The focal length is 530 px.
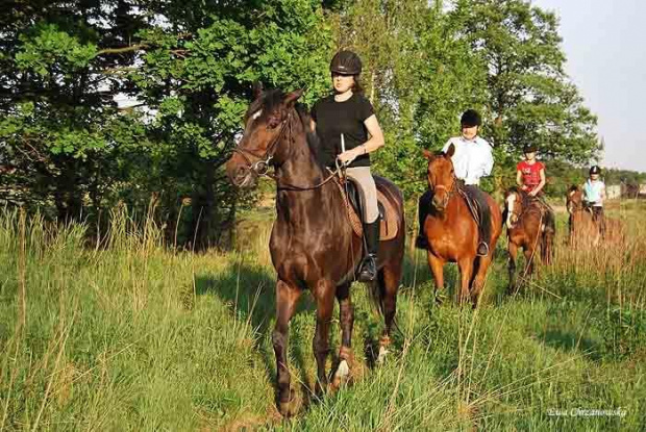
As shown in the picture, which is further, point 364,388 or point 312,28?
point 312,28

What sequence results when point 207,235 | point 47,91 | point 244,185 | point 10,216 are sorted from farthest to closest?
point 207,235, point 47,91, point 10,216, point 244,185

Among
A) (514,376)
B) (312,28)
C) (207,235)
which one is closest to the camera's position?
(514,376)

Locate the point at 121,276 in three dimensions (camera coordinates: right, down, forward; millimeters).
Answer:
(-2633, 789, 6941)

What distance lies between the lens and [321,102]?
17.8ft

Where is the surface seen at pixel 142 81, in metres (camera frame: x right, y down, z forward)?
(-3.26, -2.42, 9.58)

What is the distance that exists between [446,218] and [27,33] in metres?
6.96

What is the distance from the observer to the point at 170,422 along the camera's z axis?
3764 millimetres

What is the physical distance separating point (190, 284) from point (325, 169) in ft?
10.5

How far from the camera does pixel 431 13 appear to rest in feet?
56.0

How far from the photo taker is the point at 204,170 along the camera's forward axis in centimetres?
1228

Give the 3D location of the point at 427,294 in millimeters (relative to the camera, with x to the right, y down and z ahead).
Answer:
(1596, 1191, 8102)

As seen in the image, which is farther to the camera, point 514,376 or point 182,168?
point 182,168

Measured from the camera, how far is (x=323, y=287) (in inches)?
182

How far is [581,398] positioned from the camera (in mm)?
4176

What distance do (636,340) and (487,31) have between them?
38.7 m

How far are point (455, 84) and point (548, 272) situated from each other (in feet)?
29.6

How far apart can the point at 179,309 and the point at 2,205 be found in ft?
21.7

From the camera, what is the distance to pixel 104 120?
390 inches

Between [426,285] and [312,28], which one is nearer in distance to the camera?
[426,285]

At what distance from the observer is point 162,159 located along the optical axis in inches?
412

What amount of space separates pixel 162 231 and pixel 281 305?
4.93 meters

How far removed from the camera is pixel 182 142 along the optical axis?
1045 cm
